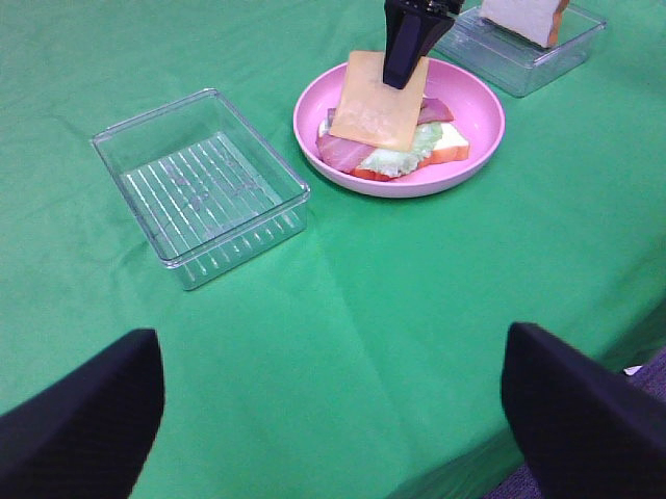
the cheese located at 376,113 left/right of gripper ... right
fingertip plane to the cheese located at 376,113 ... 15.5 inches
